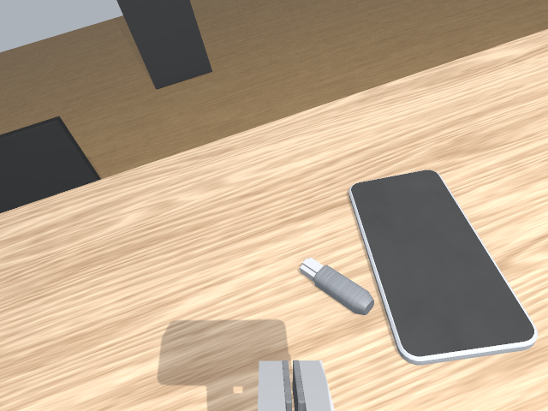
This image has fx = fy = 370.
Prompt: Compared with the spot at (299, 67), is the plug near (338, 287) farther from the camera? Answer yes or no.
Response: No.

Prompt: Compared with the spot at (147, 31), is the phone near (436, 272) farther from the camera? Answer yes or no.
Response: No.

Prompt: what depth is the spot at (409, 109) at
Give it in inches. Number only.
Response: 15.9

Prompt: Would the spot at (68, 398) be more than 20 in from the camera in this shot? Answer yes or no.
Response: No.

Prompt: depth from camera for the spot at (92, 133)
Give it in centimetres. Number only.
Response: 207.8

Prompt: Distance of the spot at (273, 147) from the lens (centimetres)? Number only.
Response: 40.1

